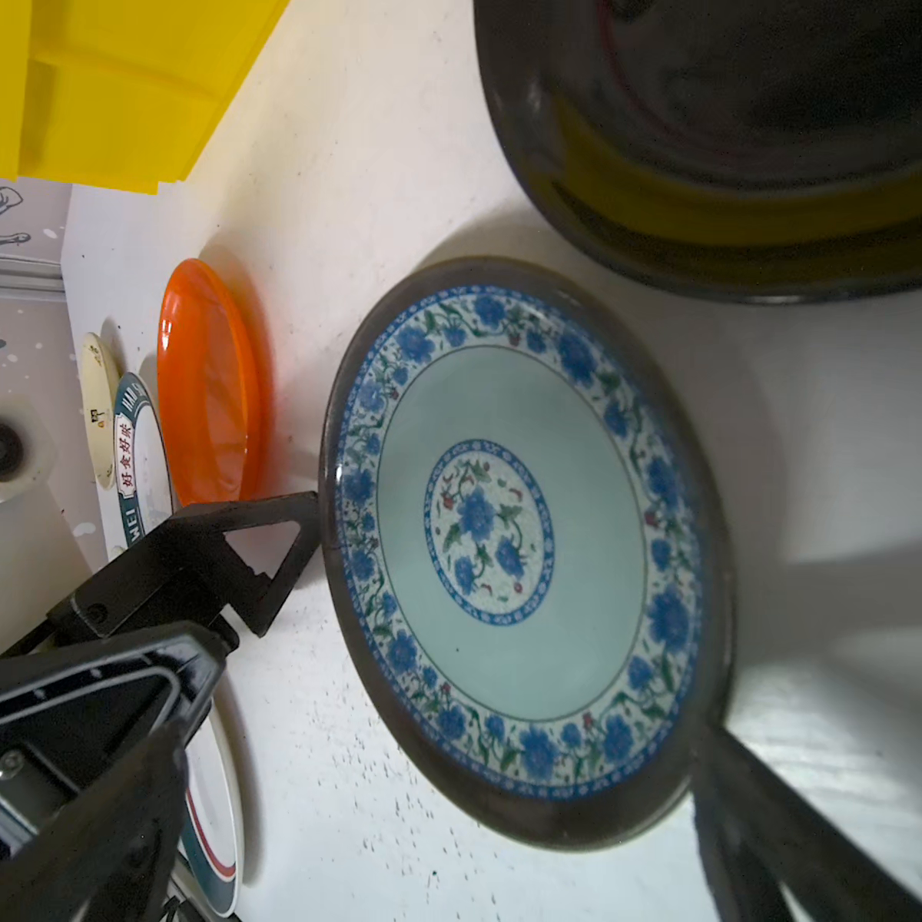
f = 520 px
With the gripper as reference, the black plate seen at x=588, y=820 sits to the right.
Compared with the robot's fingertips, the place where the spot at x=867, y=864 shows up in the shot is lower.
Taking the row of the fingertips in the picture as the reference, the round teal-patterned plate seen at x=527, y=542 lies above it.
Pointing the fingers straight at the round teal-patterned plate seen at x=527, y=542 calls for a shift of 0.025 meters right and 0.000 meters up.
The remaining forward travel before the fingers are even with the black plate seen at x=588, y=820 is 0.015 meters.
